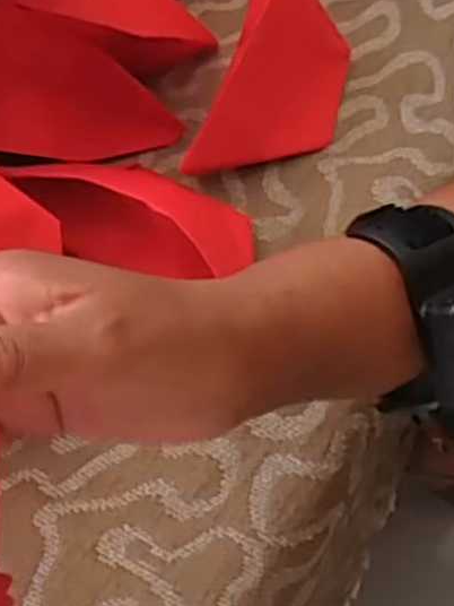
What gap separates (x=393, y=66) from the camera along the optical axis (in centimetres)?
51.1

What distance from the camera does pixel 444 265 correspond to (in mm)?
300

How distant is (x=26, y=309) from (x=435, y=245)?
0.14 meters

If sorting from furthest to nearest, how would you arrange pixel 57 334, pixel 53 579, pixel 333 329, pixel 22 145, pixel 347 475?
1. pixel 22 145
2. pixel 347 475
3. pixel 53 579
4. pixel 333 329
5. pixel 57 334

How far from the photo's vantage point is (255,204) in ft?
1.48

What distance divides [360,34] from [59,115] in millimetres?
191

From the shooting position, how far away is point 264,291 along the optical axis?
0.913ft

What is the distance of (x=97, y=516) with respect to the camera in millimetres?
373

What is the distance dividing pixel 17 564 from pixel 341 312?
18.7cm

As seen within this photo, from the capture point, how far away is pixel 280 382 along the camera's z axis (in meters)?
0.28

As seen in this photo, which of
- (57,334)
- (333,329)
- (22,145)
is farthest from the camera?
(22,145)

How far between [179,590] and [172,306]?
0.538ft

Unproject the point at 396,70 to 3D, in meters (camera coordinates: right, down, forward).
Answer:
(0.101, -0.138, 0.511)

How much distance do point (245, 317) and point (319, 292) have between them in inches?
1.22

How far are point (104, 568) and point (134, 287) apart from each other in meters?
0.16

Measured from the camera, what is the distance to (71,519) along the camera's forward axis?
0.37 metres

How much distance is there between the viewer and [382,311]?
291 mm

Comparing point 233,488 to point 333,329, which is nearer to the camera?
point 333,329

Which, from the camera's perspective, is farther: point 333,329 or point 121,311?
point 333,329

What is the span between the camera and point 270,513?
1.258ft

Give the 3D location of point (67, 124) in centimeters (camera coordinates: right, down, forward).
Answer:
(-9.0, -10.0, 47.0)

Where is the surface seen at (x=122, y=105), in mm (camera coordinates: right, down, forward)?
(-59, -110, 469)

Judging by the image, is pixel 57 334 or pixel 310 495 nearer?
pixel 57 334
